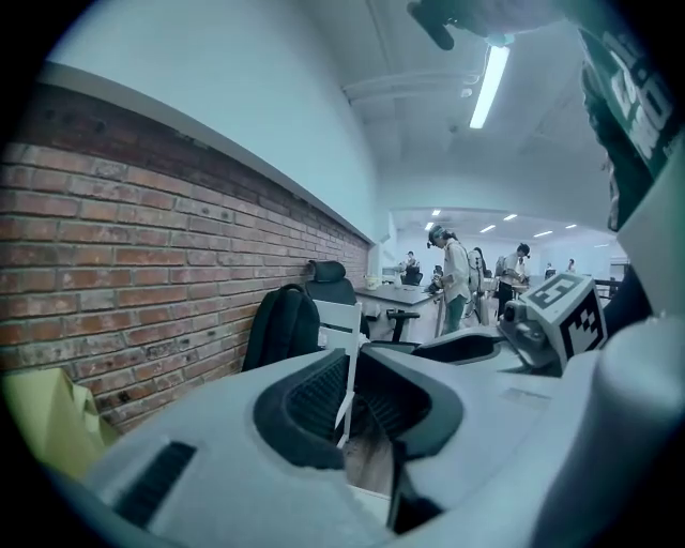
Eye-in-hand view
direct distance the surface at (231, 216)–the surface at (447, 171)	329.0 cm
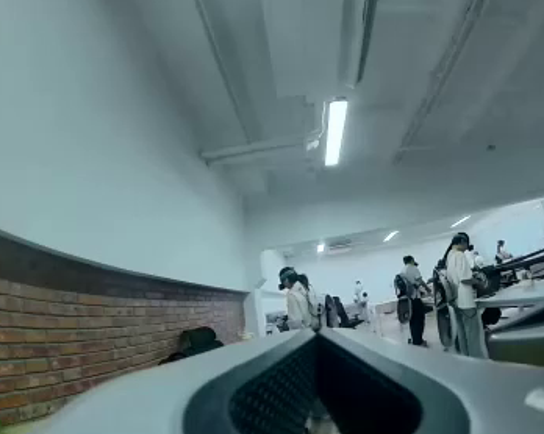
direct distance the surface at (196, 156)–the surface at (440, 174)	423.0 cm
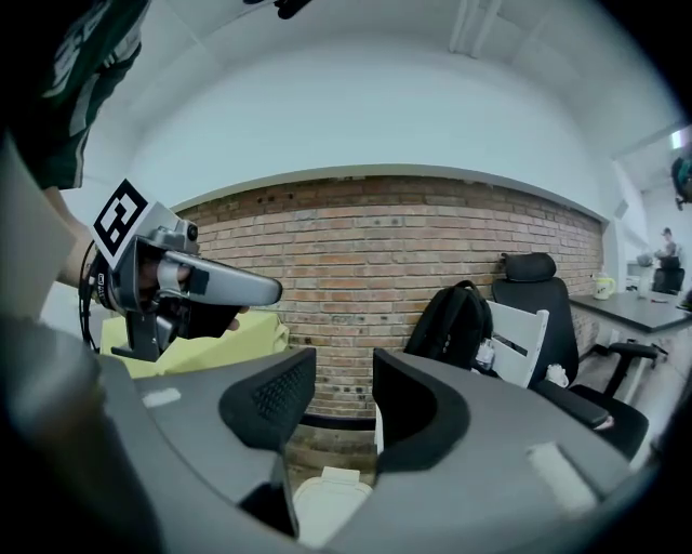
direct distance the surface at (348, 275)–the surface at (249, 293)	65.8 cm
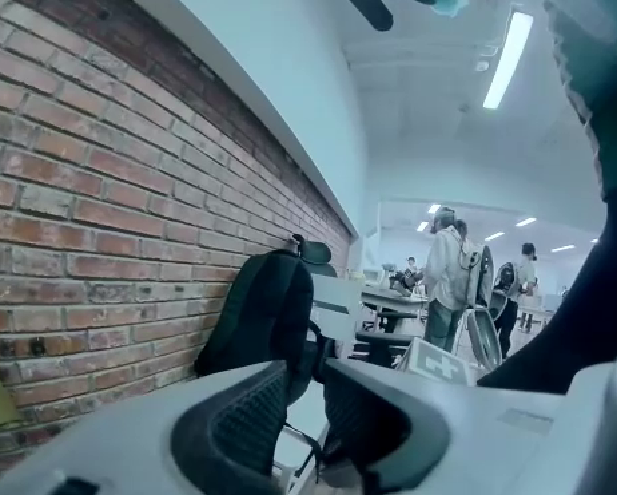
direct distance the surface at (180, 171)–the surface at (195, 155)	7.6 cm
